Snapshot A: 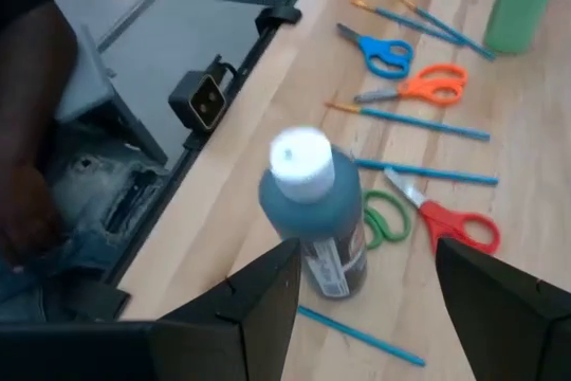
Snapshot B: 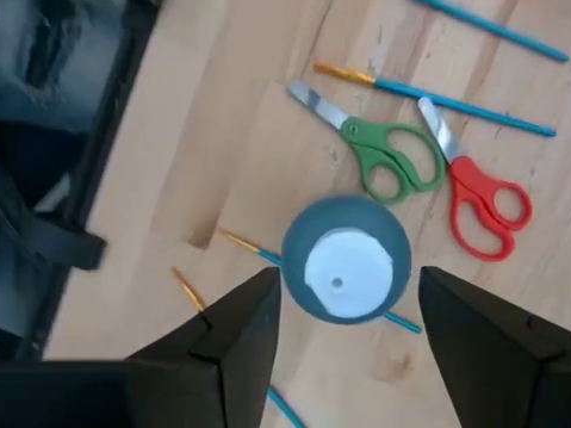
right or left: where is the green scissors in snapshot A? right
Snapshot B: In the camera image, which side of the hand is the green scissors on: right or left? right
